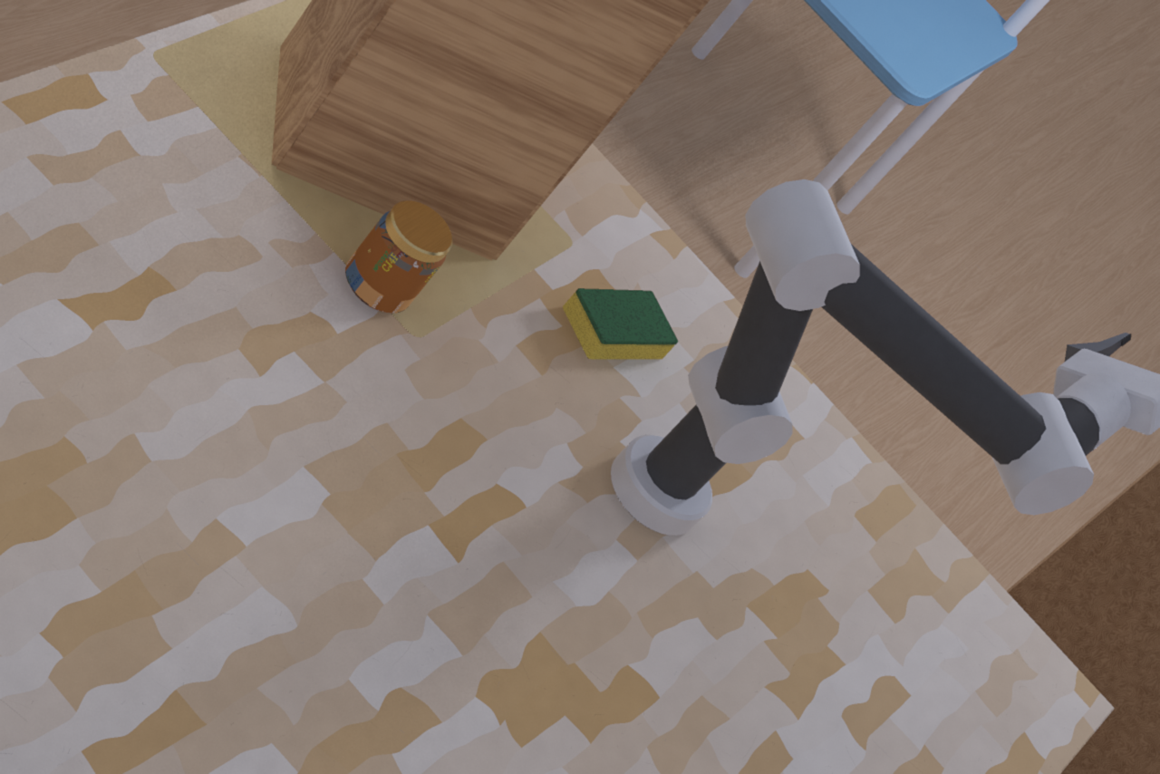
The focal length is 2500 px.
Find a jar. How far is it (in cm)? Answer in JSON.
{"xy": [399, 256], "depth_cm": 244.3}
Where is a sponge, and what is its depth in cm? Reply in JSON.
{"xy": [620, 324], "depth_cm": 265.1}
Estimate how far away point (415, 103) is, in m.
2.491
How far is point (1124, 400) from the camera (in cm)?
247.9
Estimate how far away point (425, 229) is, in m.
2.460
